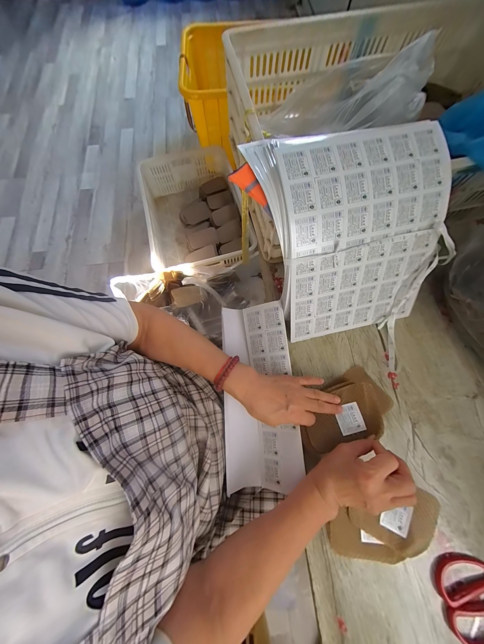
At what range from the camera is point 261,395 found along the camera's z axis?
1.097 feet

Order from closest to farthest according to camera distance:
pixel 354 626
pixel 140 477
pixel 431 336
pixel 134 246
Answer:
pixel 140 477 → pixel 354 626 → pixel 431 336 → pixel 134 246

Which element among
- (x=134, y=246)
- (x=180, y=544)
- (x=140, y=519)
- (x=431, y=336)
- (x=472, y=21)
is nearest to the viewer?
(x=140, y=519)

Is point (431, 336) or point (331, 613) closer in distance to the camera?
point (331, 613)

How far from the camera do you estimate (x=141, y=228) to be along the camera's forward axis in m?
1.244

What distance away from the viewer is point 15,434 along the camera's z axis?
151 mm

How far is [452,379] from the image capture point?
1.419 feet

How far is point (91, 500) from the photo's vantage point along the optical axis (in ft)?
0.593

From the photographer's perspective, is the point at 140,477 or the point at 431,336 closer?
the point at 140,477

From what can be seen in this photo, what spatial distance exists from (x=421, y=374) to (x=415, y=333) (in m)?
0.084

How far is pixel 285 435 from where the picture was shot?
391 mm

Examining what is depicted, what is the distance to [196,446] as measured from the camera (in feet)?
1.128

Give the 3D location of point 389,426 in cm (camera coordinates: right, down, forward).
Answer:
(26.5, 18.8, 40.3)

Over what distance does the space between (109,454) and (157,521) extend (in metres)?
0.069

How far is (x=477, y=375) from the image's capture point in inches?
17.01

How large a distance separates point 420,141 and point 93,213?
5.144 ft

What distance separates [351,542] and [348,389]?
0.763ft

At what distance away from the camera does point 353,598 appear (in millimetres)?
336

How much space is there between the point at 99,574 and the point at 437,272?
685 mm

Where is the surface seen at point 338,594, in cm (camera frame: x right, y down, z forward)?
(14.6, 41.2, 33.8)

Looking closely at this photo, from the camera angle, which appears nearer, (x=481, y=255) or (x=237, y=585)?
(x=237, y=585)

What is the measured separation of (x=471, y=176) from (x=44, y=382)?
2.220ft

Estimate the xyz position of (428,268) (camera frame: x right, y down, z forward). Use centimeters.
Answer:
(32.7, -9.4, 39.2)
